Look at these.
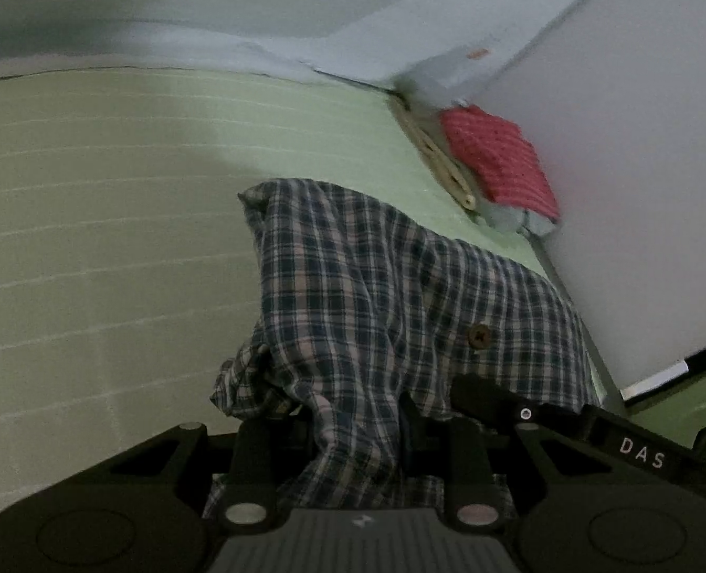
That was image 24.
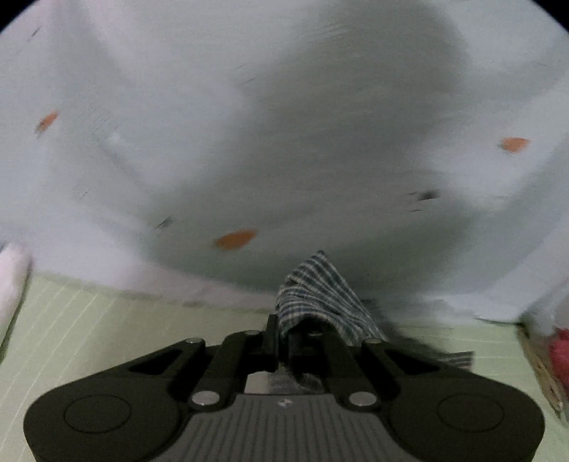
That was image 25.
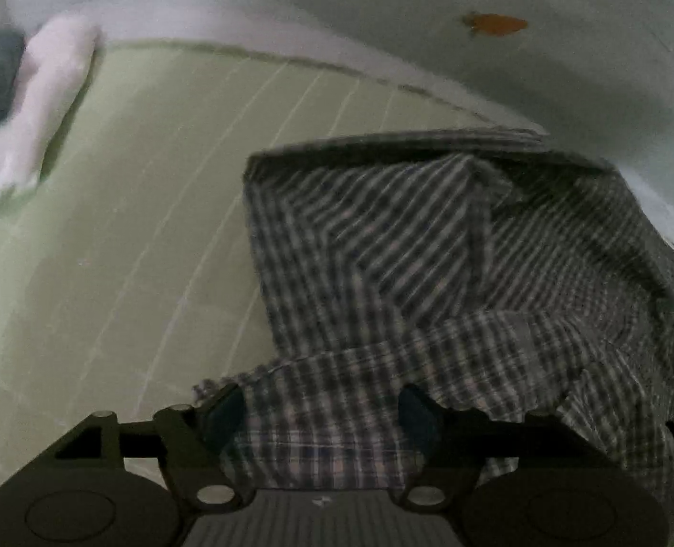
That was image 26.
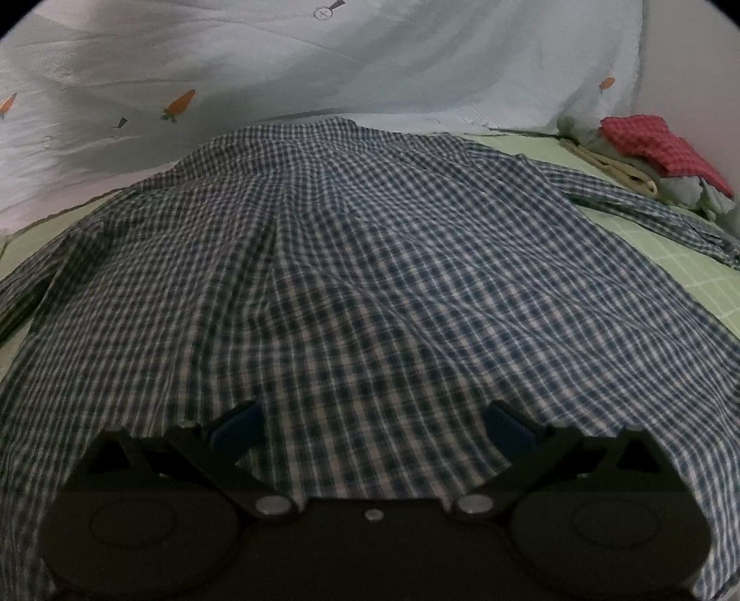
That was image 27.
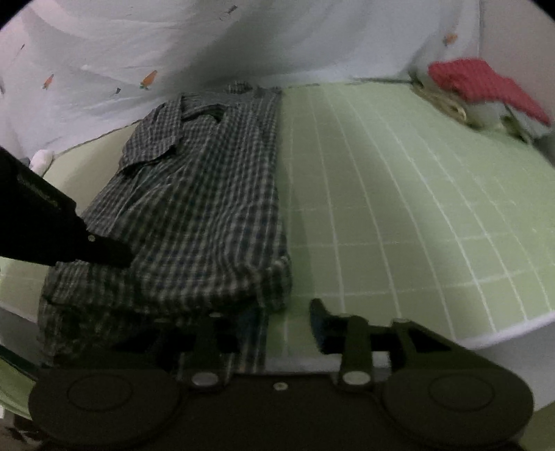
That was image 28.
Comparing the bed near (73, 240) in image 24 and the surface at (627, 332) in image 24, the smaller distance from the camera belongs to the bed near (73, 240) in image 24.
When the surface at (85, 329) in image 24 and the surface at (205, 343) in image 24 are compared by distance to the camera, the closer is the surface at (85, 329) in image 24.
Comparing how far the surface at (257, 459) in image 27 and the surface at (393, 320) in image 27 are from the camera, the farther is the surface at (393, 320) in image 27.
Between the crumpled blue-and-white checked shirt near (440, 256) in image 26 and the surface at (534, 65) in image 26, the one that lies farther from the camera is the surface at (534, 65) in image 26.
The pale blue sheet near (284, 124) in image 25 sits thirty-five centimetres from the camera.
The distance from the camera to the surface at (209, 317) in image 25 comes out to forty-two centimetres.
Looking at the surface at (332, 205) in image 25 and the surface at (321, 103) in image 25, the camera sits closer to the surface at (321, 103) in image 25.
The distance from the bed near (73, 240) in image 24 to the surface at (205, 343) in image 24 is thirteen centimetres.
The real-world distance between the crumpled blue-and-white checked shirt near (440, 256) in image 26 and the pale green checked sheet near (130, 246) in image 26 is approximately eighteen centimetres.
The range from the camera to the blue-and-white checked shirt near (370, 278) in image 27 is twenty-two centimetres.
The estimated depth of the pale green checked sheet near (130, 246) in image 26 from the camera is nineteen centimetres.
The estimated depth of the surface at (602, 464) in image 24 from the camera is seven centimetres.
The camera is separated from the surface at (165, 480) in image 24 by seven centimetres.
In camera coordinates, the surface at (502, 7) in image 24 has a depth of fifty-three centimetres.
